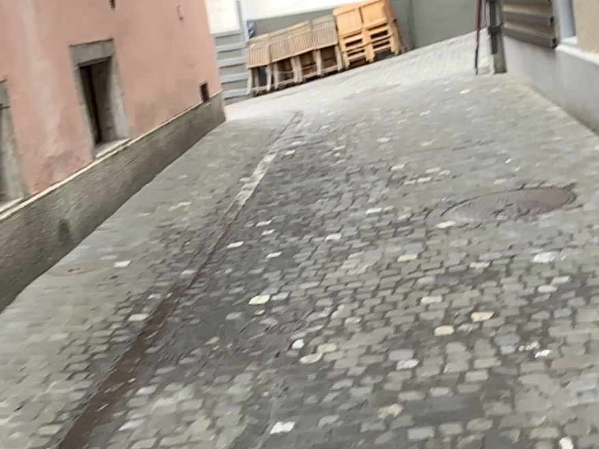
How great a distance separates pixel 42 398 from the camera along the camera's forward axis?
4.25 metres

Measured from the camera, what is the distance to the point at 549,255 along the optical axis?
4.90 m

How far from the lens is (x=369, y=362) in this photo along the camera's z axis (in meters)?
4.06

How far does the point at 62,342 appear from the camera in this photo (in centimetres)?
488

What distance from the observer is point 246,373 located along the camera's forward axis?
13.7ft

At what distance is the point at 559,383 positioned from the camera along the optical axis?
3550 mm
